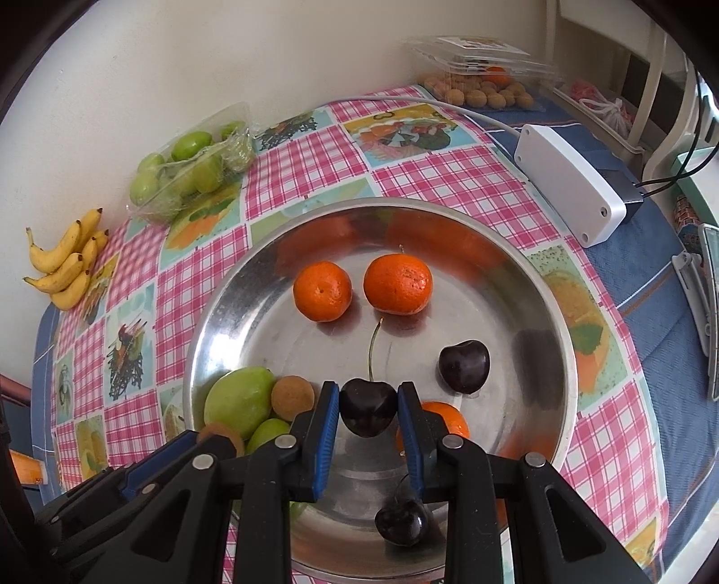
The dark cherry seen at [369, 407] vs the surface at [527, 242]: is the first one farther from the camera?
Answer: No
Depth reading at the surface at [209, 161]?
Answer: Approximately 23.2 centimetres
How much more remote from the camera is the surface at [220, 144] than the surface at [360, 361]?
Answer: Approximately 5.8 centimetres
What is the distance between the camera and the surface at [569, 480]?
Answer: Approximately 11.4 centimetres
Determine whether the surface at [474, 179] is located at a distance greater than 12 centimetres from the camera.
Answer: Yes
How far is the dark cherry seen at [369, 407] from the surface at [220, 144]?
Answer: Approximately 30.1 centimetres
